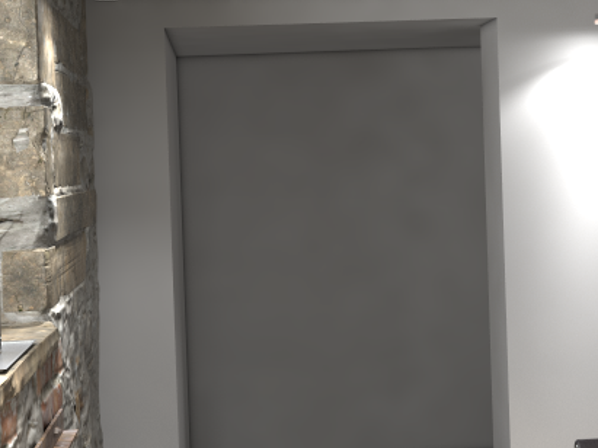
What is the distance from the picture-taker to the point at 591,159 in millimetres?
5076

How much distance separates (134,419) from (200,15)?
61.2 inches

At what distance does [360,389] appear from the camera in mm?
6449

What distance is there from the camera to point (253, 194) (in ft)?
20.9

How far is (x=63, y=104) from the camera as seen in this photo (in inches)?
162

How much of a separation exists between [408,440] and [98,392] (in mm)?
2053

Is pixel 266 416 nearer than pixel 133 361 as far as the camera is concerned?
No

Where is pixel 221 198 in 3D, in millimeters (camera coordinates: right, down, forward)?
(-370, -126, 6359)

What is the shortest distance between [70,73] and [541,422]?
2.28 meters

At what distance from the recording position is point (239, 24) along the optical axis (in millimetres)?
4967

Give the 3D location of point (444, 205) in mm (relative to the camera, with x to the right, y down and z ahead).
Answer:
(728, -91, 6427)

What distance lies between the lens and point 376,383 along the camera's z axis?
6.45 m

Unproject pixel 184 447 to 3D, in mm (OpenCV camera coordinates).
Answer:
(-481, 946, 5611)

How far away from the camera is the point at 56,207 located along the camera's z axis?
3778mm

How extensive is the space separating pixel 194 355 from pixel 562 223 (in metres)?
2.13

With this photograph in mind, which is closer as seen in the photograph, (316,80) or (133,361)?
(133,361)

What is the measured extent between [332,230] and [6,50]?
3033mm

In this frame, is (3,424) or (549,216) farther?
(549,216)

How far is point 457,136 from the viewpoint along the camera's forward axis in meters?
6.42

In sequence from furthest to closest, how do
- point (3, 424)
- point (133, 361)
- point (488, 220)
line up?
point (488, 220)
point (133, 361)
point (3, 424)

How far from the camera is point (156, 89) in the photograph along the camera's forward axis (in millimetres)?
4965

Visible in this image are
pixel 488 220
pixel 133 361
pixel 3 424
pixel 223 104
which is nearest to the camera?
pixel 3 424

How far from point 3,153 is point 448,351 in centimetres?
335
